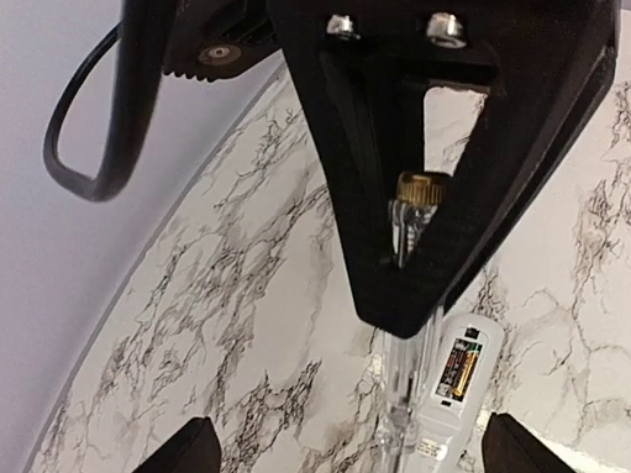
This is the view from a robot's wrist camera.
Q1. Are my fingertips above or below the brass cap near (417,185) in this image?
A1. below

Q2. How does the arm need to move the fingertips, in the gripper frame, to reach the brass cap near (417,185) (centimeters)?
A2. right by 1.4, up by 5.9 and forward by 1.7

